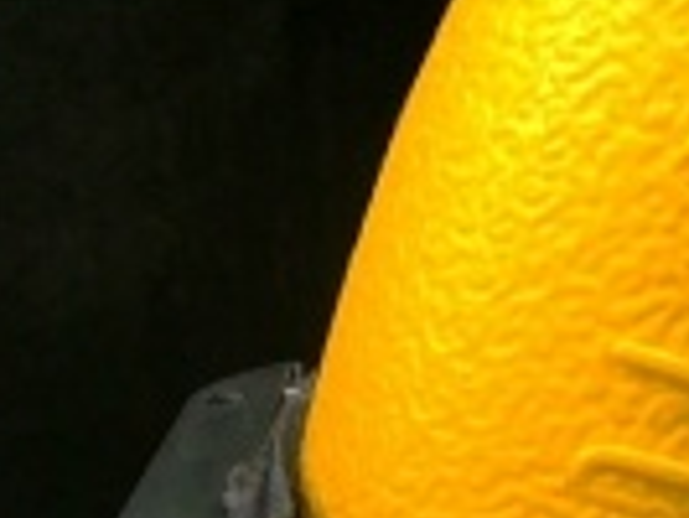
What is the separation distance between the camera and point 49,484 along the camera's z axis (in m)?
1.149

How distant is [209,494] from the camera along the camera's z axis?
0.082 m

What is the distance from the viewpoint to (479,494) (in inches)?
2.71

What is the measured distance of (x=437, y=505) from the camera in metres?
0.070

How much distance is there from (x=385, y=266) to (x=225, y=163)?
44.12 inches

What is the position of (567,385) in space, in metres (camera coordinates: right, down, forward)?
(0.013, 0.008, 0.066)

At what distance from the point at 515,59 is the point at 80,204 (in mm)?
1087

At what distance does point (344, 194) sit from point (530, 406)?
47.21 inches

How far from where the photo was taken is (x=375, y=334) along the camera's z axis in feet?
0.247

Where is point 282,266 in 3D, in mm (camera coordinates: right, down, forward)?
(-64, 11, 1238)

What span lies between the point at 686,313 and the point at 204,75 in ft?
3.683

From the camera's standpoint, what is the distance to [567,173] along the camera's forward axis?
6.6 centimetres

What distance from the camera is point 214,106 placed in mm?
1170

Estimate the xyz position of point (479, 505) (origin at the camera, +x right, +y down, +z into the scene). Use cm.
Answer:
(0.8, 1.5, 6.9)

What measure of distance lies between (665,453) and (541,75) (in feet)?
0.078

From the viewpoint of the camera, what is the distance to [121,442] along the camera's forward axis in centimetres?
118.0

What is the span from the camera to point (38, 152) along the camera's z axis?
109.9 cm
